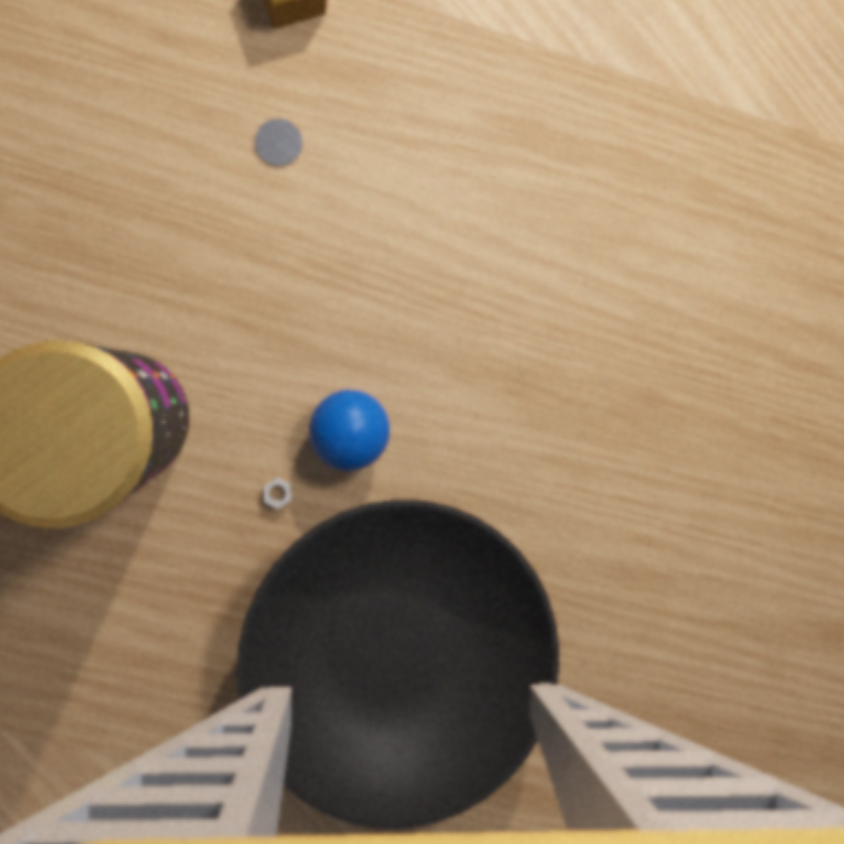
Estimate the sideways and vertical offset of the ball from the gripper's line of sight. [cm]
1.3 cm to the left / 0.9 cm up
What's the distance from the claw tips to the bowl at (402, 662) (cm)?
approx. 31.0 cm
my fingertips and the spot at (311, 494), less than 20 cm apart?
no
